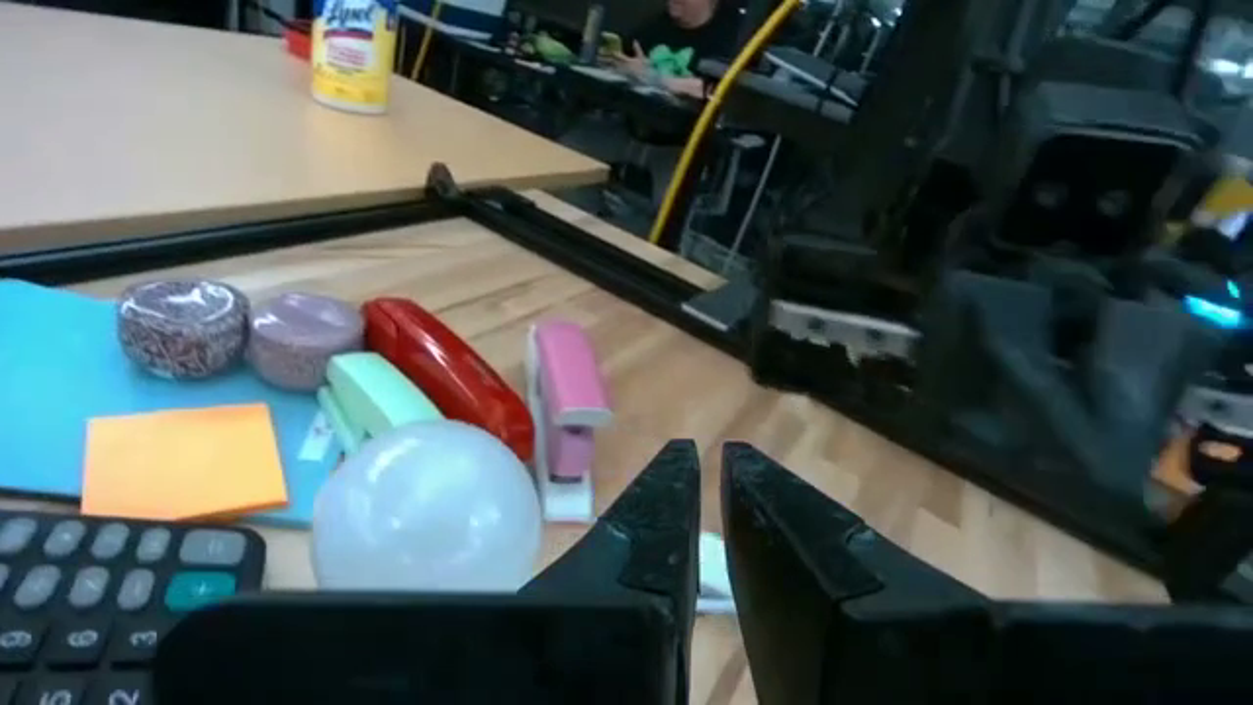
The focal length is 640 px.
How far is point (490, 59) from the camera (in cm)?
205.9
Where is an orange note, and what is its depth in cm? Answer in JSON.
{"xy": [181, 463], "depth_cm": 29.3}
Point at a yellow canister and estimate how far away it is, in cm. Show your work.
Location: (349, 57)
Edge pixels: (312, 56), (392, 56)
Apparent size = 392 − 312 = 80 px
True size ≈ 10.7 cm
Depth = focal length × true size ÷ apparent size = 640 × 10.7 ÷ 80 = 85.6 cm
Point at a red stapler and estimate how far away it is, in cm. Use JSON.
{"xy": [412, 335], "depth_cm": 36.7}
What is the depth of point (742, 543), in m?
0.085
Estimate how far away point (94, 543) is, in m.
0.236
